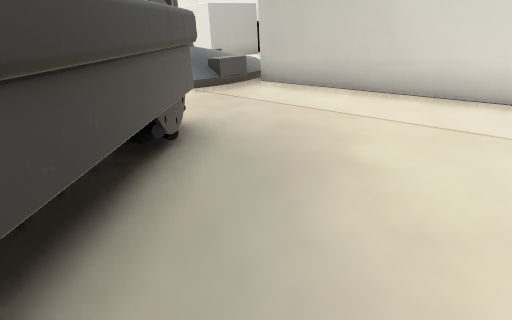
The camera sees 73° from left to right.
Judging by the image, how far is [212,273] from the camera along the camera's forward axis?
0.430 feet

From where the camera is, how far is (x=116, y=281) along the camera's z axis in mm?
130

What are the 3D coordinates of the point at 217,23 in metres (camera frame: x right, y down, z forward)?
(-0.132, -0.468, 1.185)

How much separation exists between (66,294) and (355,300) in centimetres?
10.2

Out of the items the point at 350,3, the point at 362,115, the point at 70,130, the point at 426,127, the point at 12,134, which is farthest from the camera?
the point at 350,3

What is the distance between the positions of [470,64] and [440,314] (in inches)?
13.85

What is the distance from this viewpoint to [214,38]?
1190mm

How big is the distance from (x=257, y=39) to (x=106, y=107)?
1.246 m

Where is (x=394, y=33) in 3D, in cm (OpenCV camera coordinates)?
(17.0, -15.5, 42.3)

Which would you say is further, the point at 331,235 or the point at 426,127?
the point at 426,127

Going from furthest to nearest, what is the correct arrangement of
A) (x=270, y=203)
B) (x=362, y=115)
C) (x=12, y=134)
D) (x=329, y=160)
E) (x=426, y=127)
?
(x=362, y=115) → (x=426, y=127) → (x=329, y=160) → (x=270, y=203) → (x=12, y=134)

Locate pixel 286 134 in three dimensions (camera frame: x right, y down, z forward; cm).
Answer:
(2.6, -2.2, 29.9)

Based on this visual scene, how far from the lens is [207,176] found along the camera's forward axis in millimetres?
220

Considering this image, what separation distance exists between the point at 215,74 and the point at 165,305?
504 mm

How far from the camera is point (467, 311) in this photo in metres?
0.108

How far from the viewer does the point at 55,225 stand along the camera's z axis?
0.171 m

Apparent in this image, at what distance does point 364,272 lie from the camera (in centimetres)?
12.8

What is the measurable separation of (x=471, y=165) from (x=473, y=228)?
8.1cm

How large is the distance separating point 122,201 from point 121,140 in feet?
0.131

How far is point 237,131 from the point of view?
31.5cm

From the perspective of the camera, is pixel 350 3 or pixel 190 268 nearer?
pixel 190 268

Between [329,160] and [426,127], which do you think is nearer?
[329,160]

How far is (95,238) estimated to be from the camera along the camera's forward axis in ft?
0.518
